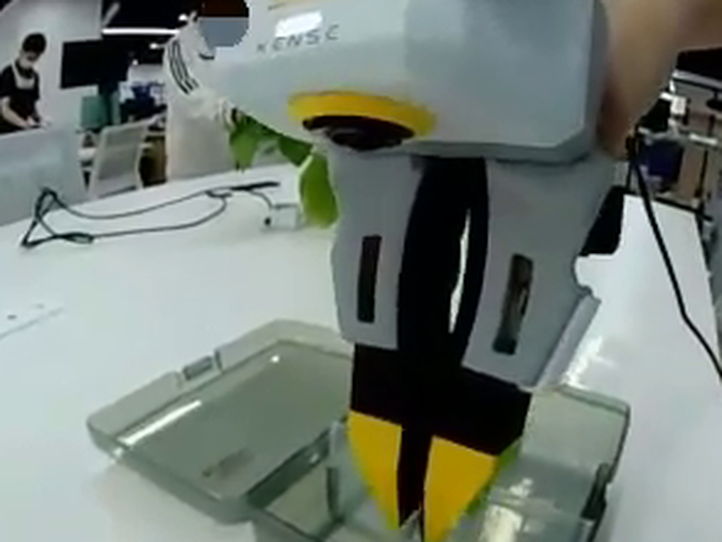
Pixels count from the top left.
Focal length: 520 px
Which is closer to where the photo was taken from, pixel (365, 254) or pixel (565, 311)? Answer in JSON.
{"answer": "pixel (565, 311)"}

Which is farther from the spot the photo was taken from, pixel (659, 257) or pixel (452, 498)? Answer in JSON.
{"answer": "pixel (659, 257)"}

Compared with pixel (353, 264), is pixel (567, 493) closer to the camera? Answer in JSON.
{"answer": false}

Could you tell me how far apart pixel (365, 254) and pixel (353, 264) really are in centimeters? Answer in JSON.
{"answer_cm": 0.5}

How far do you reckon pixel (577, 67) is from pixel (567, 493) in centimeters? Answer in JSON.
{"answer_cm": 21.7}

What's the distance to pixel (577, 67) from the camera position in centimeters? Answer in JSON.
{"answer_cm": 9.0}

